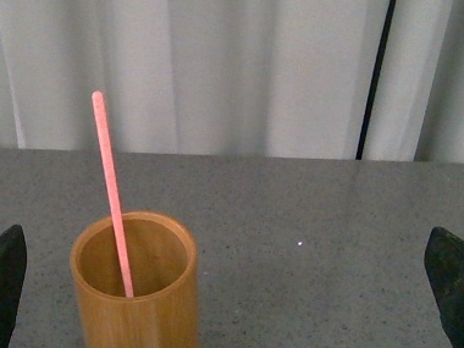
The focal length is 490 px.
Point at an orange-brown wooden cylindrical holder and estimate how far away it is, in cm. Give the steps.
Location: (142, 337)
Edge pixels: (81, 316), (197, 313)
Span in the image = sqrt((197 - 81)**2 + (316 - 313)**2) = 116 px
Physical span ~ 7.3 cm
Distance from the camera = focal length * physical span / span in the image = 490 * 7.3 / 116 = 30.8 cm
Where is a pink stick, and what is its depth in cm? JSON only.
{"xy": [100, 117], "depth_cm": 30.0}
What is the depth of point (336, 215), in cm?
53.8
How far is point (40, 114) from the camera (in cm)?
64.1
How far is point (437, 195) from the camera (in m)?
0.566
